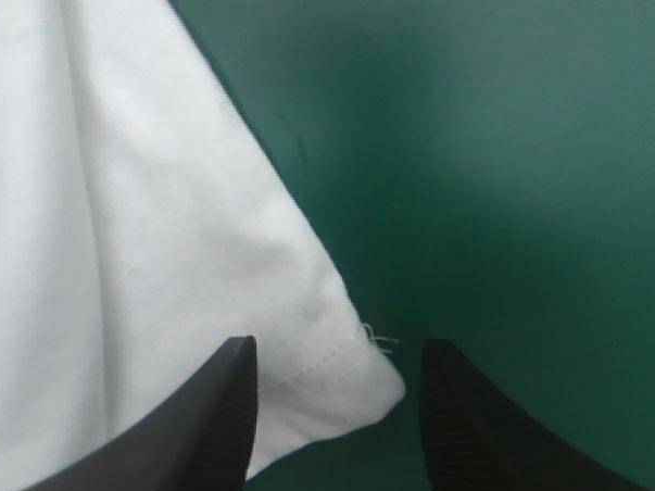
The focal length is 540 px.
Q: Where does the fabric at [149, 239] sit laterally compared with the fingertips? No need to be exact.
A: 4 centimeters left.
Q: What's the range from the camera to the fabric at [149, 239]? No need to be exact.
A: 13 centimeters.
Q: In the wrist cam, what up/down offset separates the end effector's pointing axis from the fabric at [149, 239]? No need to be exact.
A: 3 centimeters up.
